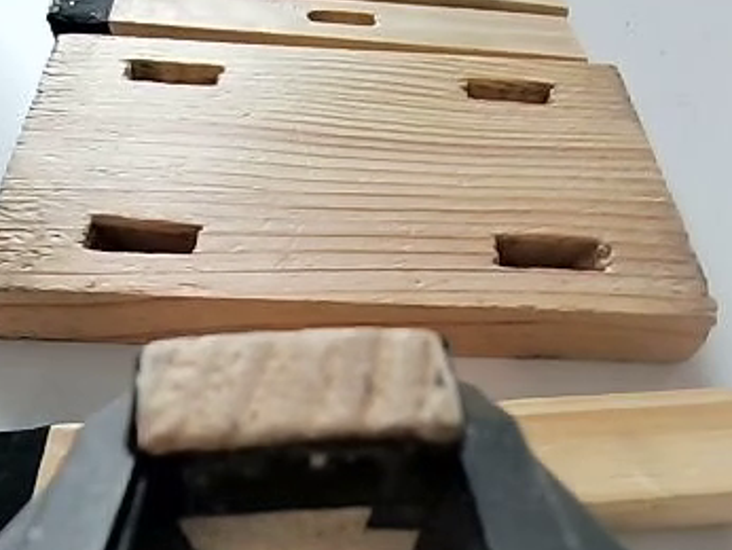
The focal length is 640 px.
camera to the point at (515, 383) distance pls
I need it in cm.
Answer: 19.8 centimeters
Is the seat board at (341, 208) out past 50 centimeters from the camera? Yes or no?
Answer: no
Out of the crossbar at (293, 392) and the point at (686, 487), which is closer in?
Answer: the crossbar at (293, 392)
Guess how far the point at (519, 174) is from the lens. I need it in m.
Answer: 0.225 meters
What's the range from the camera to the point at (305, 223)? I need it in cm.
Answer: 20.0 centimeters
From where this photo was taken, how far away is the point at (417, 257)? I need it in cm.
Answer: 19.8 centimeters
